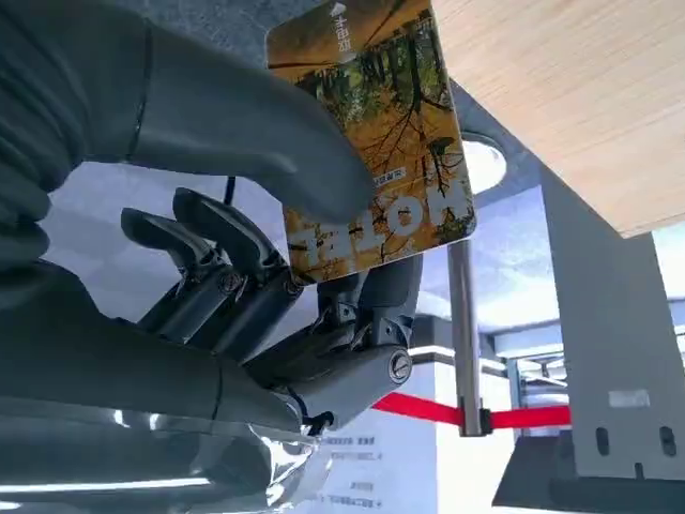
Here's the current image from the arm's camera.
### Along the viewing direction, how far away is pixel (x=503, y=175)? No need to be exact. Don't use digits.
One hundred fifty-seven centimetres.

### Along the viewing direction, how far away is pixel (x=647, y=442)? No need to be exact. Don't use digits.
Seventy-six centimetres.

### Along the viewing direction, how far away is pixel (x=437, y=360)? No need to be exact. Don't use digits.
Two hundred ninety-eight centimetres.

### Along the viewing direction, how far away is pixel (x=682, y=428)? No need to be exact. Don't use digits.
Seventy-five centimetres.

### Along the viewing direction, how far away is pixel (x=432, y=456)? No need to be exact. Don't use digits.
Two hundred seventy-seven centimetres.

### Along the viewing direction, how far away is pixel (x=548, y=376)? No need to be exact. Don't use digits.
Three hundred fifty centimetres.

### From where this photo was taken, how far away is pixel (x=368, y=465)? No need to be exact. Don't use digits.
Three hundred seven centimetres.

